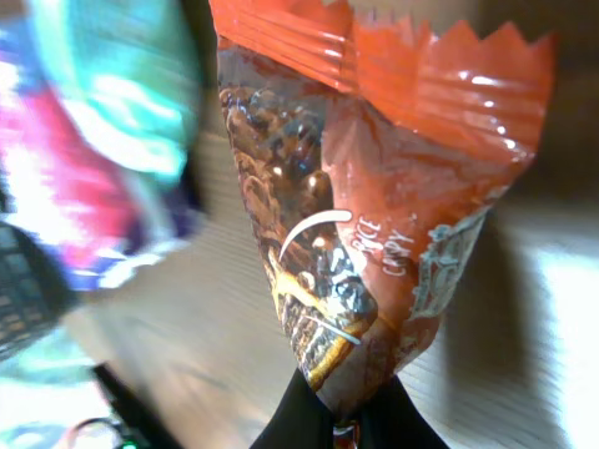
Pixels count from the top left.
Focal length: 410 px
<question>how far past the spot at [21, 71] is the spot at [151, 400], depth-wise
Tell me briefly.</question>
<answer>Approximately 32.1 centimeters.</answer>
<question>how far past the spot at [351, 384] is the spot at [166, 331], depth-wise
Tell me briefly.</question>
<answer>Approximately 28.8 centimeters.</answer>
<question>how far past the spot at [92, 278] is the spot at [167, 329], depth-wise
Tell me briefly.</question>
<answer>Approximately 11.0 centimeters.</answer>
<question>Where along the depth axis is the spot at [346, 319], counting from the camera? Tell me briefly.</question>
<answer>6.8 centimeters.</answer>
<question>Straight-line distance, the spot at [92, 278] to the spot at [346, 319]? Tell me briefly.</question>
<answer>Best guess: 21.2 centimeters.</answer>
